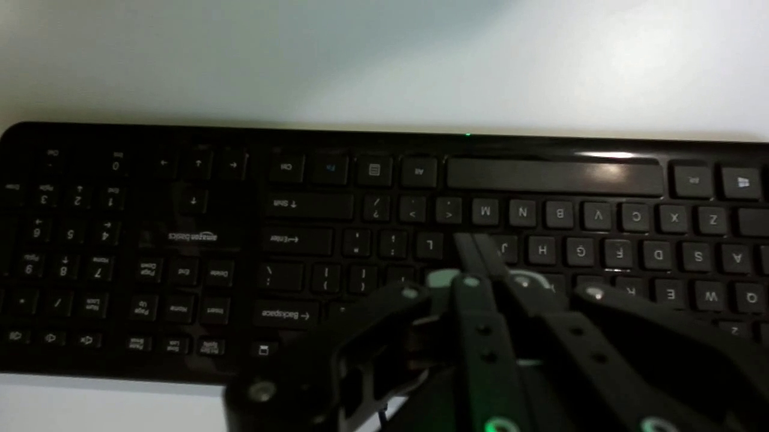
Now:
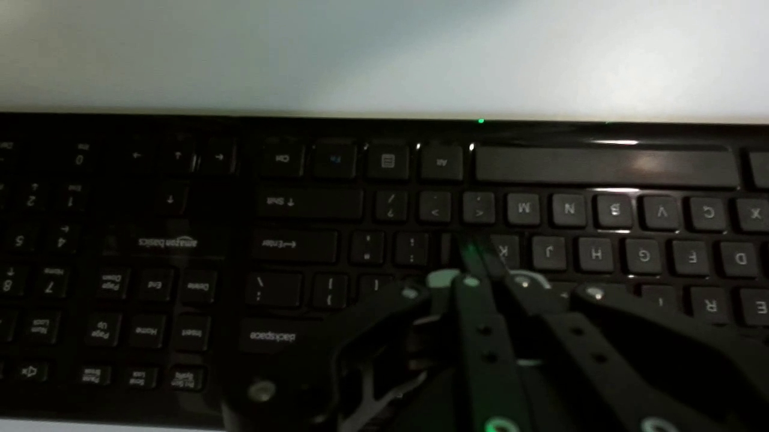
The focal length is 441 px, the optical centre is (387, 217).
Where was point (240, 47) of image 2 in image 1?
[248, 64]
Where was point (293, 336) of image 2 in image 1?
[296, 314]
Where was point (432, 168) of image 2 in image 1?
[411, 177]
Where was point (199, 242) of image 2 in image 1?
[218, 236]
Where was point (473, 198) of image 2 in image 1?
[444, 202]
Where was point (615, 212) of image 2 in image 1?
[561, 216]
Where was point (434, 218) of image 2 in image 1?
[411, 219]
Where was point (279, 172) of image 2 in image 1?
[283, 178]
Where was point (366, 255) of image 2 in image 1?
[356, 249]
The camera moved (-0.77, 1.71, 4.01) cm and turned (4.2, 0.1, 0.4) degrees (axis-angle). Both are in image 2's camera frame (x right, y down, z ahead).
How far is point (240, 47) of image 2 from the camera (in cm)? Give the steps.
Match in image 1: (248, 64)
Lens distortion: small
Without the rotation = (248, 64) rotated by (-4.2, -0.1, -0.4) degrees = (249, 100)
Disparity in y = 100 - 47 = 53 px
Pixels from centre = 100 - 217 = -117 px
Depth = (focal length · move down - pixels from centre · move ahead) / disparity = (441 · 1.71 - (-117) · 4.01) / 53 = (754.11 - (-469.17)) / 53 = 1223.28 / 53 = 23.1 cm
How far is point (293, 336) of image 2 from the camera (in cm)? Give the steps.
Match in image 1: (296, 314)
Lens distortion: small
Without the rotation = (296, 314) rotated by (-4.2, -0.1, -0.4) degrees = (294, 349)
Disparity in y = 349 - 336 = 13 px
Pixels from centre = 349 - 217 = 132 px
Depth = (focal length · move down - pixels from centre · move ahead) / disparity = (441 · 1.71 - 132 · 4.01) / 13 = (754.11 - 529.32) / 13 = 224.79 / 13 = 17.3 cm
